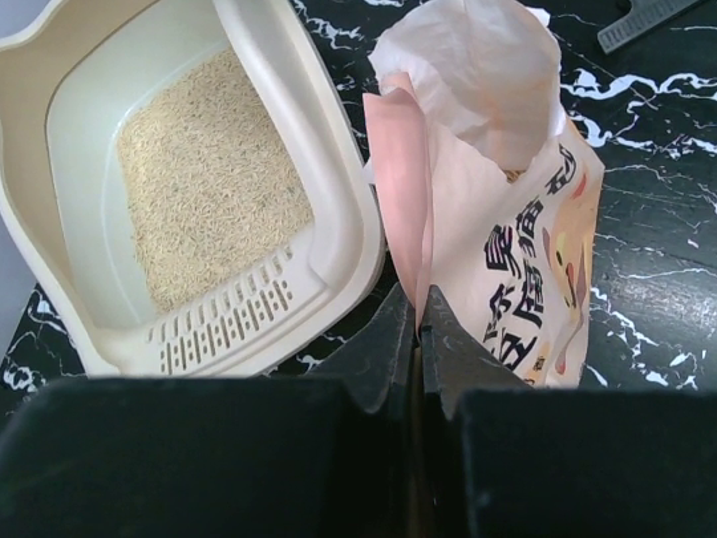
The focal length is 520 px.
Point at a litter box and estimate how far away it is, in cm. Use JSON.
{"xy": [175, 0], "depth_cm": 47.9}
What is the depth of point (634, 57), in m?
0.41
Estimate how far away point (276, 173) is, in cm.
48.2
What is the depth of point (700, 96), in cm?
39.0
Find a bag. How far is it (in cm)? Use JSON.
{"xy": [489, 179], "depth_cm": 18.2}
